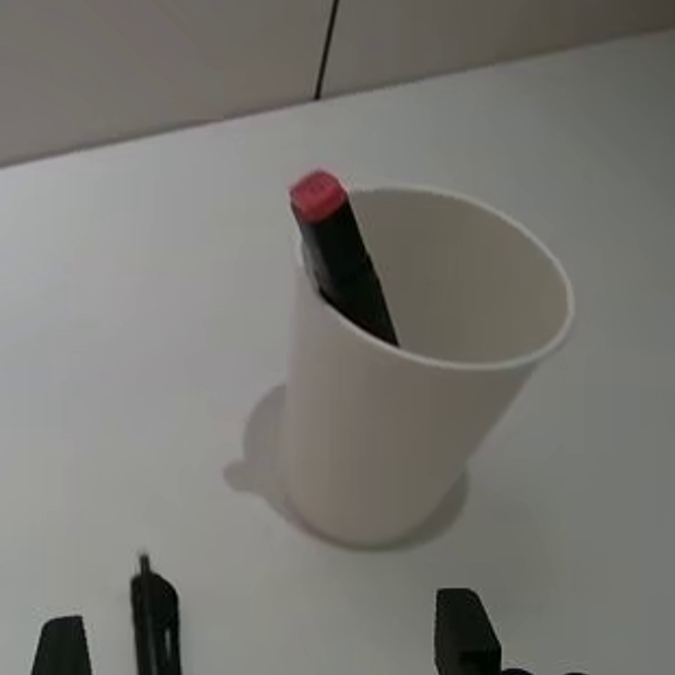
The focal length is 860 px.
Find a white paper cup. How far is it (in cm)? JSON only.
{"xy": [385, 422], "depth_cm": 26.3}
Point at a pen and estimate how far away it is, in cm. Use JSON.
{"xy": [153, 595], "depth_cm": 29.1}
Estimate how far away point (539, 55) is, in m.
0.649
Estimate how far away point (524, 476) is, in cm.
35.9
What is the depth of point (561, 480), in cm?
36.0
